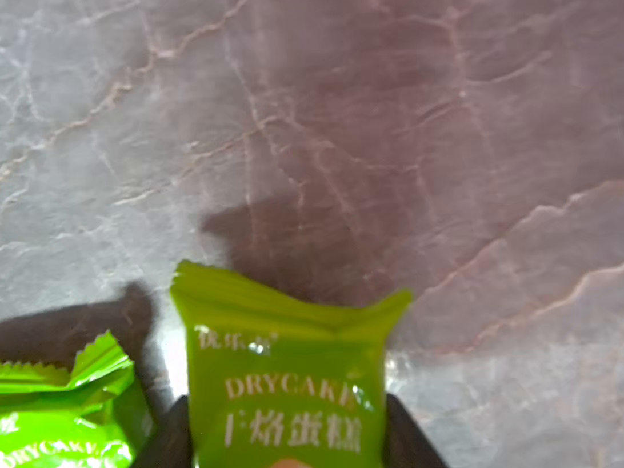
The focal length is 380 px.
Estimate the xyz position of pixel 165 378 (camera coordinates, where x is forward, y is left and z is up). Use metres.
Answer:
(0.108, 0.041, -0.037)

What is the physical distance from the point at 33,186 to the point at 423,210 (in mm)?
96

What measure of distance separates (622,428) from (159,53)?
0.509 ft

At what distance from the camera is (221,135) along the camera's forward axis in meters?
0.088

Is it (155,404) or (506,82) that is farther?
(155,404)

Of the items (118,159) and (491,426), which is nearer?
(118,159)

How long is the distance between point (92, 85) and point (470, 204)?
0.093 meters

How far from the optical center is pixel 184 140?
8.8 cm

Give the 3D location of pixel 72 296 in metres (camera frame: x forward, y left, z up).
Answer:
(0.099, 0.064, -0.015)

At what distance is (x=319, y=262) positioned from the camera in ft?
0.326

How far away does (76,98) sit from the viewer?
8.3cm

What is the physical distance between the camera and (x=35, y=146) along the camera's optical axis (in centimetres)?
8.6

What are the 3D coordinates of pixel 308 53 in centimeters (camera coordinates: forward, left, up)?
(8.4, 0.1, 3.8)

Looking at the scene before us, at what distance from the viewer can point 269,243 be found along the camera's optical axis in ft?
0.319

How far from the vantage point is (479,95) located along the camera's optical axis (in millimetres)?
89

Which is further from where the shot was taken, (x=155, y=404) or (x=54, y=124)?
(x=155, y=404)

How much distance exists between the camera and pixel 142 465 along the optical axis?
7.7cm

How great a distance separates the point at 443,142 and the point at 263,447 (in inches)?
2.86

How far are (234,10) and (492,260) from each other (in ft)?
0.275

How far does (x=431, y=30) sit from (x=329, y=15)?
0.075ft

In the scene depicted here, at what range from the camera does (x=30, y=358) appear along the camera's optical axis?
0.104 m
